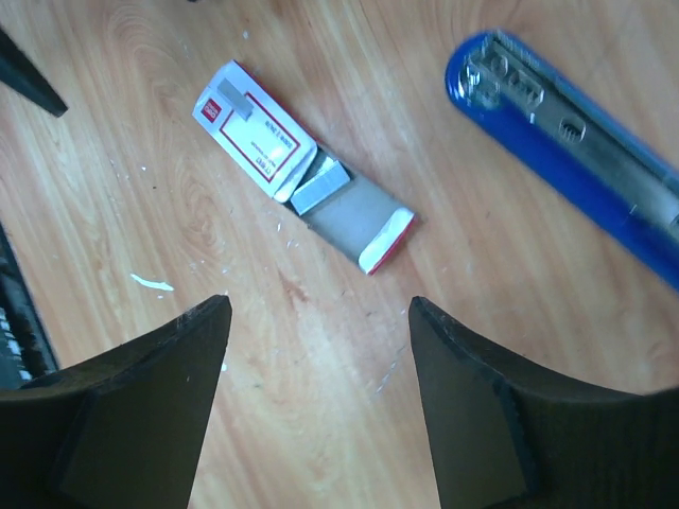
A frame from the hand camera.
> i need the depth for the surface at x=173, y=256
Approximately 26.0 cm.
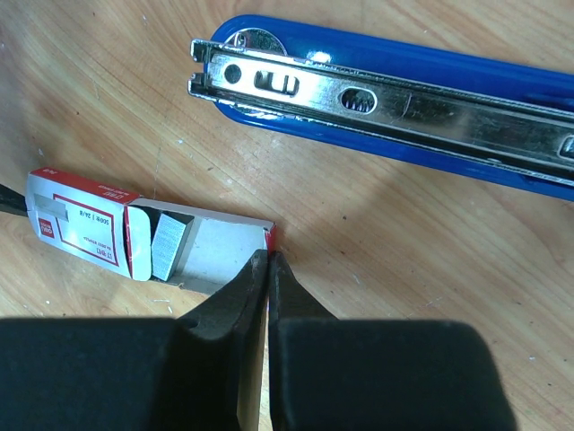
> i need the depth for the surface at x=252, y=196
Approximately 14.6 cm.
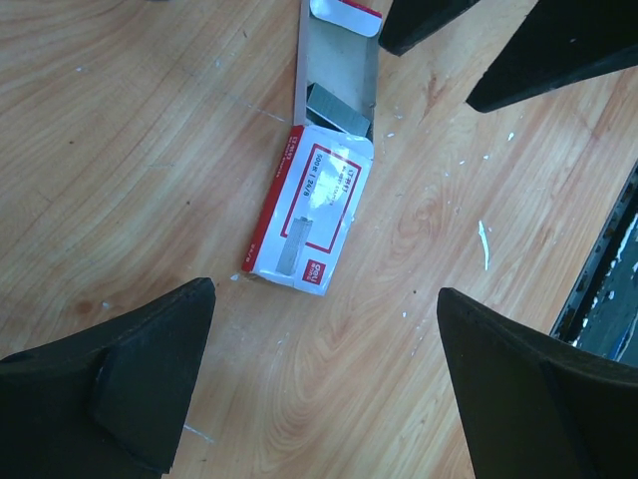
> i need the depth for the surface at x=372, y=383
Approximately 21.9 cm.
